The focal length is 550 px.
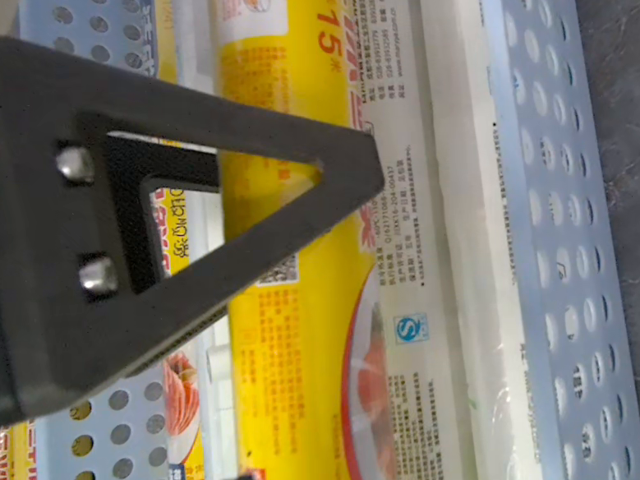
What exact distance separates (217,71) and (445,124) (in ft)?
0.213

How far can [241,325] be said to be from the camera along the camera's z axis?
0.150 metres

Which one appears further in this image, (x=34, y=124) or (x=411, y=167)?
(x=411, y=167)

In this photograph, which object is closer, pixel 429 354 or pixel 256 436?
pixel 256 436

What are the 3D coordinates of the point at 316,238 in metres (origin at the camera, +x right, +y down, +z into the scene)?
(0.001, 0.000, 0.136)

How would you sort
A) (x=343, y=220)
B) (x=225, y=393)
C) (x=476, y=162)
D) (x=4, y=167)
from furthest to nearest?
(x=225, y=393), (x=476, y=162), (x=343, y=220), (x=4, y=167)

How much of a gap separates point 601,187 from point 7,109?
156 mm

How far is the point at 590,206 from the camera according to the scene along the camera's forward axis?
6.25 inches

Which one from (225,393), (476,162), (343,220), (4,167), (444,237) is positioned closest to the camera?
(4,167)

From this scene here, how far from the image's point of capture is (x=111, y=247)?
12.0cm

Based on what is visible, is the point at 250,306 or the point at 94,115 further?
the point at 250,306

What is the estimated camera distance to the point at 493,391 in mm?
157

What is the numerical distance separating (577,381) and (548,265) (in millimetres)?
31

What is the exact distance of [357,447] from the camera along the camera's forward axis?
0.145 metres

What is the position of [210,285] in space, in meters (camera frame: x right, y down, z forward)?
(-0.019, 0.008, 0.125)

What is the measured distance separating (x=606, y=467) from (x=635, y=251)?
6.9 cm

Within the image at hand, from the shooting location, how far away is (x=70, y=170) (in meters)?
0.118

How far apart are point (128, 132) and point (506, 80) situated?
0.257 feet

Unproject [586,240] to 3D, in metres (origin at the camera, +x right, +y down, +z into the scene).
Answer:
(0.080, 0.001, 0.153)

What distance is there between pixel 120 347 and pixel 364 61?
0.120 metres

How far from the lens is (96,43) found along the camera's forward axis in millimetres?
331

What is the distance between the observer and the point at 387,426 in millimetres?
154

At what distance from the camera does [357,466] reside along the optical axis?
0.474 feet
